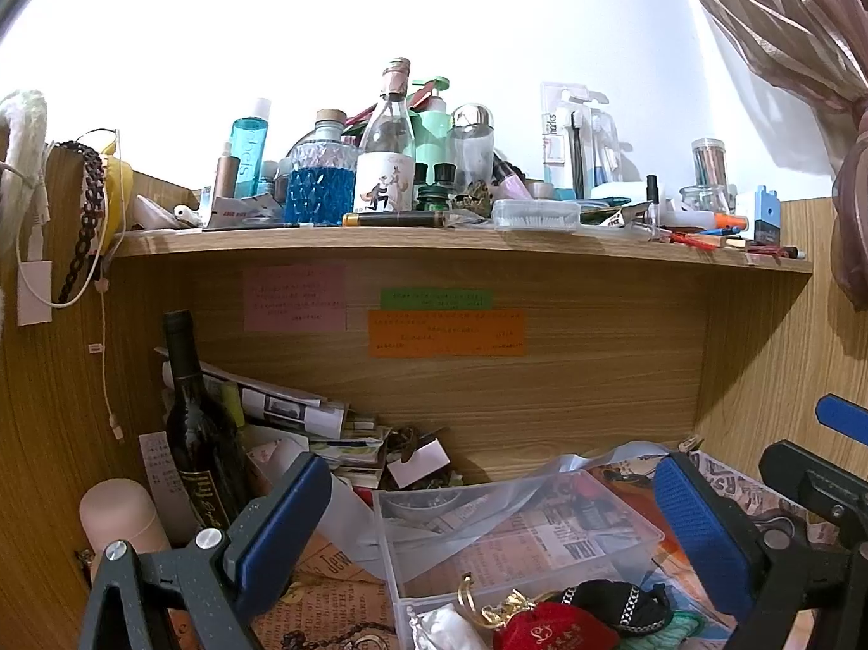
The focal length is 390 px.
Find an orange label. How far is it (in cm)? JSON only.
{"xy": [399, 334], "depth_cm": 49.2}
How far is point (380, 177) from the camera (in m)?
0.281
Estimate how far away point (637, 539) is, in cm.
35.0
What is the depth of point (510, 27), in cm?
44.7
